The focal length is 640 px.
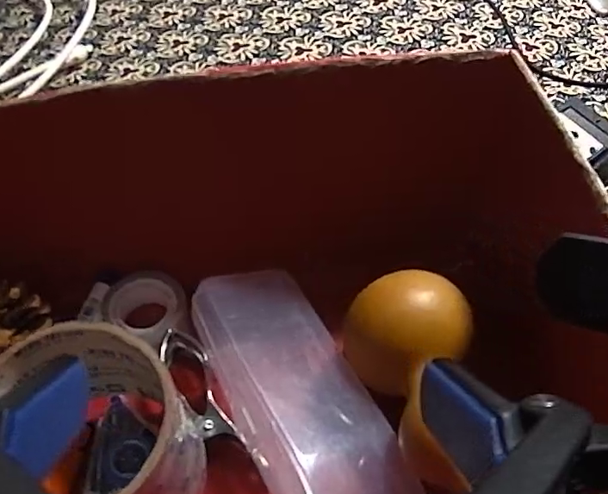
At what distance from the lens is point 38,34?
0.460 metres

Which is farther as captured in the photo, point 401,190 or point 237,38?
point 237,38

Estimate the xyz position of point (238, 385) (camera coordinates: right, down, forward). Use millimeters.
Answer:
(-26, 57, 259)

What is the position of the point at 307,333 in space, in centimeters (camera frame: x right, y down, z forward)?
(0.2, 3.8, 28.3)

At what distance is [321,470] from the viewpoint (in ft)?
0.782

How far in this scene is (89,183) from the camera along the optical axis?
272 millimetres

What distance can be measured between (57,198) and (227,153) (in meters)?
0.081

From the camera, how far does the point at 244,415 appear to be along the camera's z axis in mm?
256

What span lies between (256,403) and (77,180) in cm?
12.4

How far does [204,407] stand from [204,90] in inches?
5.30

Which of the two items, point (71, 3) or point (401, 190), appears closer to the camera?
point (401, 190)

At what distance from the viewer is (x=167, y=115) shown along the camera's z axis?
0.838 ft

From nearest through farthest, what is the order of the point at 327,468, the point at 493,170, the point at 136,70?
the point at 327,468 < the point at 493,170 < the point at 136,70

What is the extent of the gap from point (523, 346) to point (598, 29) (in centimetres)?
34.8

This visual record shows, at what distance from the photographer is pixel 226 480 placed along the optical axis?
26.1 cm

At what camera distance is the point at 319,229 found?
0.309 m

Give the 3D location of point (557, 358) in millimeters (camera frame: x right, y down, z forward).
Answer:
(103, 46, 245)

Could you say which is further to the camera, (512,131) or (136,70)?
(136,70)

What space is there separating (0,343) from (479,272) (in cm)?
23.3

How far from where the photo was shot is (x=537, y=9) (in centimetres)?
50.5

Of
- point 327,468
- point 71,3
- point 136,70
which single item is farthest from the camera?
point 71,3

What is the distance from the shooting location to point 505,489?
0.075m
